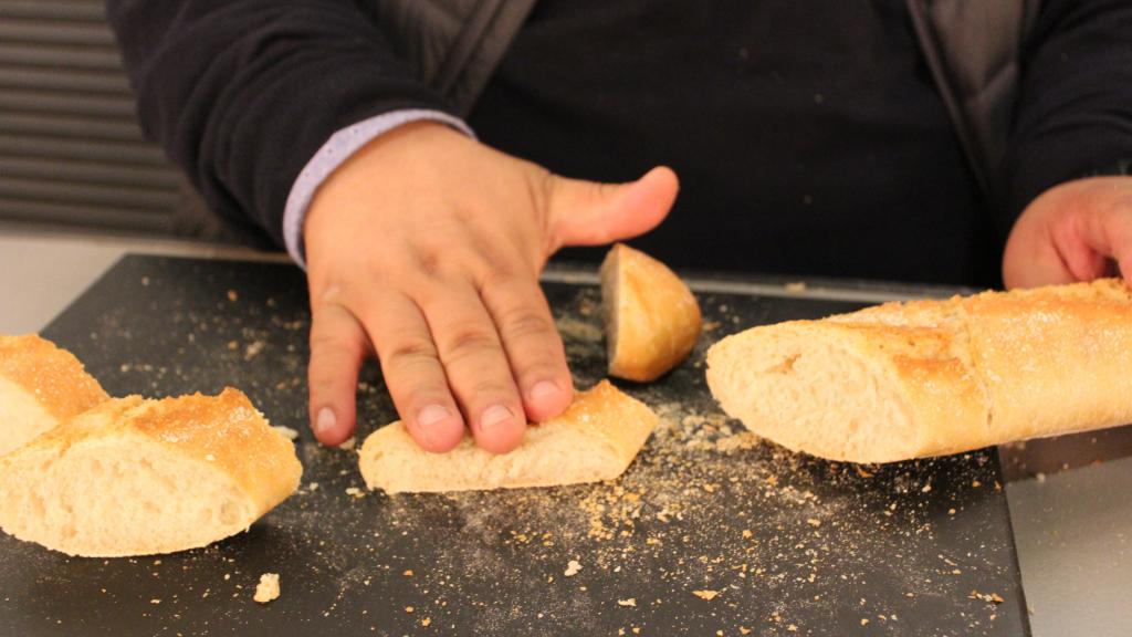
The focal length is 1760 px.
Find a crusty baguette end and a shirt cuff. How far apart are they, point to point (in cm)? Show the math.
Crusty baguette end: pixel (646, 315), depth ≈ 74.3 cm
Shirt cuff: pixel (337, 159), depth ≈ 78.2 cm
Offset in the image plane ≈ 15.2 cm
Depth offset = 78.2 − 74.3 = 3.9 cm
Total distance = √(offset in the image plane² + depth offset²) = √(15.2² + 3.9²) = 15.7 cm
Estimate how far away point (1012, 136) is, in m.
0.893
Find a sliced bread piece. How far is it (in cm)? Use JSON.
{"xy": [530, 465], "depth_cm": 68.7}
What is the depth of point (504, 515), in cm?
67.4
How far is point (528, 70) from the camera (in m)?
0.894
